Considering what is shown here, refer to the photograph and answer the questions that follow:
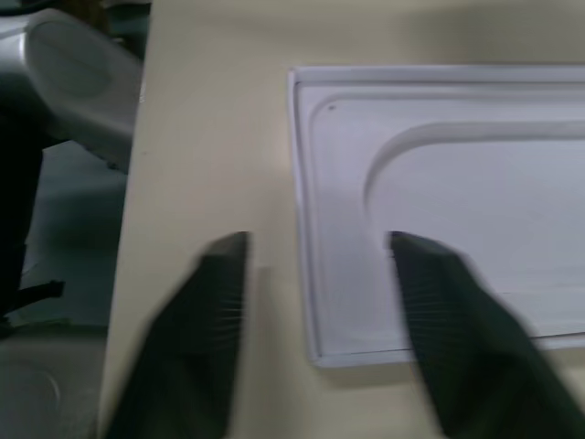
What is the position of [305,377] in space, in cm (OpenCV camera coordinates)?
(0.5, 4.4, 10.0)

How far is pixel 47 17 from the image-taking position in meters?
0.267

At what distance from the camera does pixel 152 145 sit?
12.7cm

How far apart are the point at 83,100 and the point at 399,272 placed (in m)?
0.298

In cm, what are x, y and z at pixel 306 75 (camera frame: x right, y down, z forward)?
(0.7, -5.4, 13.4)

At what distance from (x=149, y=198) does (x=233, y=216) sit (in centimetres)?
3.0

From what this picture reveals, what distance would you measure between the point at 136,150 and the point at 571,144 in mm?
163

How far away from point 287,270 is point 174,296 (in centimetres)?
4.4

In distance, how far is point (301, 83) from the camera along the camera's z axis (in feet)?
0.438

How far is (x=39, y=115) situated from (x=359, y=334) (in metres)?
0.293

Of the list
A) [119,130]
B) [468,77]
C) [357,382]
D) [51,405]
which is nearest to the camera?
[357,382]

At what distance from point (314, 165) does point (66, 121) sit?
0.252m

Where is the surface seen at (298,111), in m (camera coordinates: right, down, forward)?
(0.004, -0.039, 0.130)

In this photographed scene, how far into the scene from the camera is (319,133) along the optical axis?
5.00 inches

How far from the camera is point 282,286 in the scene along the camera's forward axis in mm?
110

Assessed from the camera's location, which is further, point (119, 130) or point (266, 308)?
point (119, 130)

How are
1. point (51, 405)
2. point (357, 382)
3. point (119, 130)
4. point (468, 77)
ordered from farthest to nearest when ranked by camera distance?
point (119, 130) → point (51, 405) → point (468, 77) → point (357, 382)

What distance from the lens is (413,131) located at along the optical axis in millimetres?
131

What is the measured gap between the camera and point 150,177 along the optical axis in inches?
4.85

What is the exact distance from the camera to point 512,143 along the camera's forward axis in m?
0.136

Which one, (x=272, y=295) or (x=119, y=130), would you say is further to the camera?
(x=119, y=130)

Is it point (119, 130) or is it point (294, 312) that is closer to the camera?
point (294, 312)

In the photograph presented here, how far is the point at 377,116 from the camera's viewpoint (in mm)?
131
